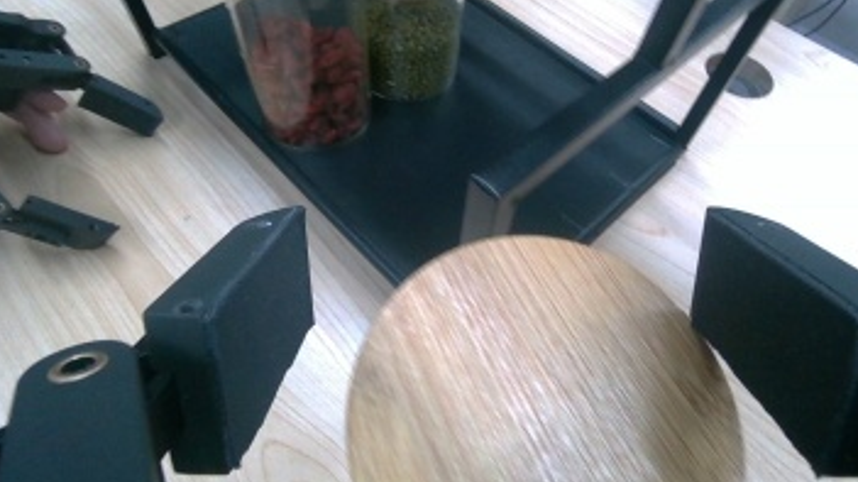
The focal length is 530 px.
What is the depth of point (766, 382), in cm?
7.9
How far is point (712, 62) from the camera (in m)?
0.402
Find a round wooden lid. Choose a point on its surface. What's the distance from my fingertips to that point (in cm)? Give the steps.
Where the fingertips would meet: pixel (500, 233), depth ≈ 11.2 cm
Round wooden lid: pixel (541, 387), depth ≈ 9.2 cm
Ahead = object depth − fingertip depth = 9.2 − 11.2 = -2.0 cm
Right of the fingertips ≈ 0.6 cm
Down from the fingertips ≈ 2.6 cm
Distance = √(ahead² + right² + down²) = √((-2.0)² + 0.6² + 2.6²) = 3.3 cm
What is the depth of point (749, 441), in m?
0.241
